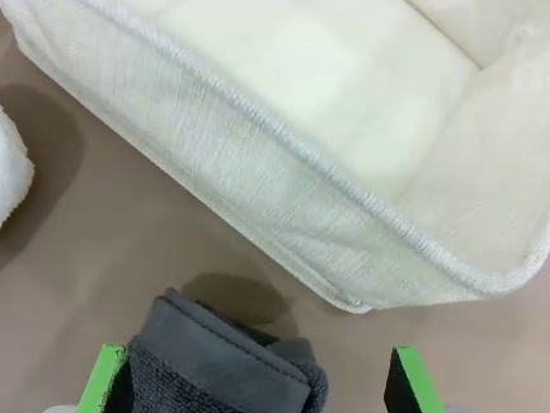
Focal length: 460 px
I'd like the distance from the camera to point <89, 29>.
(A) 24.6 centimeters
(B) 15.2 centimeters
B

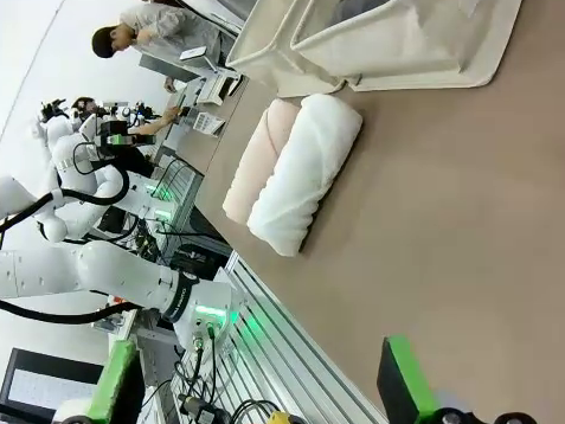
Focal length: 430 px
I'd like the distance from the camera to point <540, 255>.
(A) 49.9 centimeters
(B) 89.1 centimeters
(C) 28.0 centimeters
C

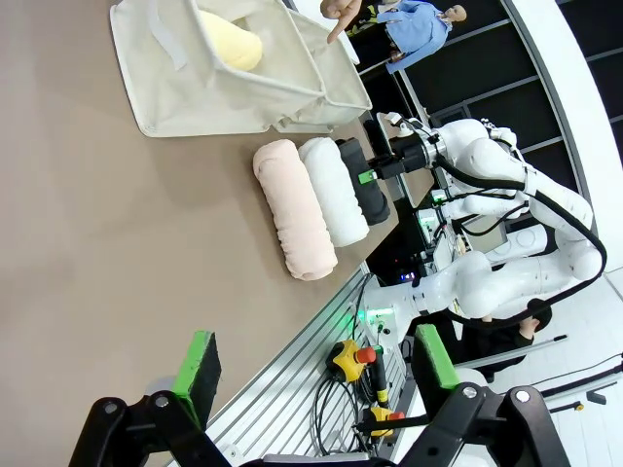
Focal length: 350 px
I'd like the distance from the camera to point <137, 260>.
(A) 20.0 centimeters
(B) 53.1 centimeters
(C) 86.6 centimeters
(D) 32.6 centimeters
D

